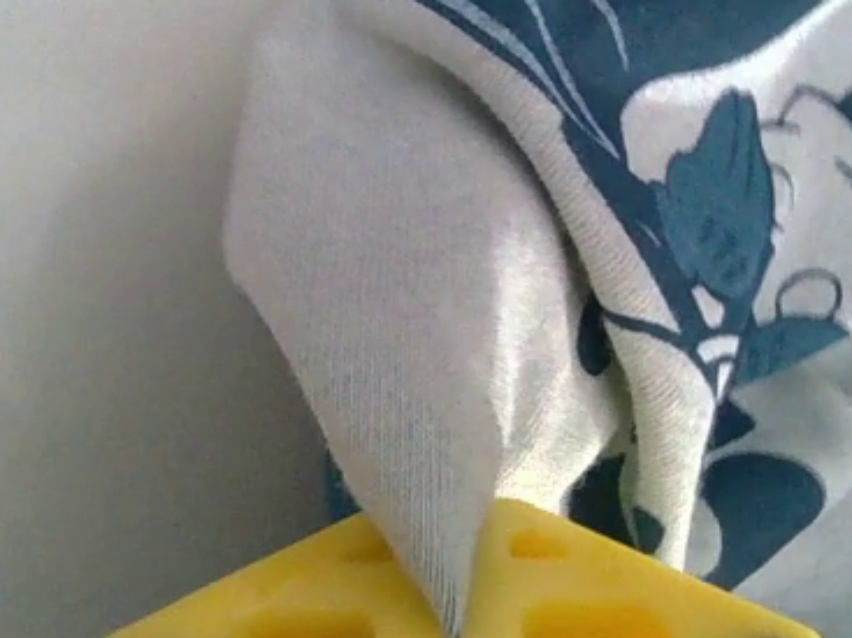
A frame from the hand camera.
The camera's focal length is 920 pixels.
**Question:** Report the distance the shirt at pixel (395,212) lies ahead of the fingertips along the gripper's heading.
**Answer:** about 1.1cm

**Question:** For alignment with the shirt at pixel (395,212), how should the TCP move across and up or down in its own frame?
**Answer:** 0.6cm to the left, then 3.3cm up

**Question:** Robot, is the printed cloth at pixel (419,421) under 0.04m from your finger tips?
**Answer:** yes

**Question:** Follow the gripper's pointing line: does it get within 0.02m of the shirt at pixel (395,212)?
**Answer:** no

